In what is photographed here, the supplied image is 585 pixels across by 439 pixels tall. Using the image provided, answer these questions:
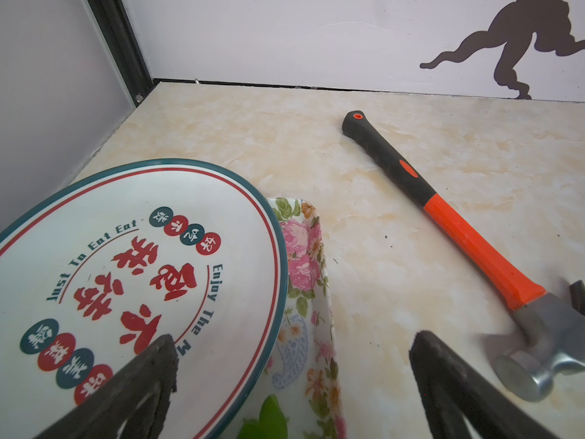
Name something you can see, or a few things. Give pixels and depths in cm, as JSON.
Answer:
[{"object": "floral tray", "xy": [308, 266], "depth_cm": 18.6}]

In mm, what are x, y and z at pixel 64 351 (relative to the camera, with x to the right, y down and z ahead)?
(-125, 67, 136)

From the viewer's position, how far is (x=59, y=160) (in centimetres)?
28.4

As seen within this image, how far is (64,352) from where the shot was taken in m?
0.136

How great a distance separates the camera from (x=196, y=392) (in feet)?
0.397

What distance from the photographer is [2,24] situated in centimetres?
22.6

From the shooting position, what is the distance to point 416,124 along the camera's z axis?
1.047 feet

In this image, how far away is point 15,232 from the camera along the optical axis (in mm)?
161

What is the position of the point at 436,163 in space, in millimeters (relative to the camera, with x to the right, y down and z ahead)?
(161, -59, 272)

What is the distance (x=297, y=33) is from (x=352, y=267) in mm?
350

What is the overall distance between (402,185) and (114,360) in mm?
252

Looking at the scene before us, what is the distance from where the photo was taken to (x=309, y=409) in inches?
5.25

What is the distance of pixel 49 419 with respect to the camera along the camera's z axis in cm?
11.4

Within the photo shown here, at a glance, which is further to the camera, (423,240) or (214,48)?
(214,48)

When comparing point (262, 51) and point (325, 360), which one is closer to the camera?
point (325, 360)

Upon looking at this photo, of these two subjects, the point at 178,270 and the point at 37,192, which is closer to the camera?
the point at 178,270

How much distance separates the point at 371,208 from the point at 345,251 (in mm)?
54

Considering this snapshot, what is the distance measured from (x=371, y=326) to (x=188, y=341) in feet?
0.375
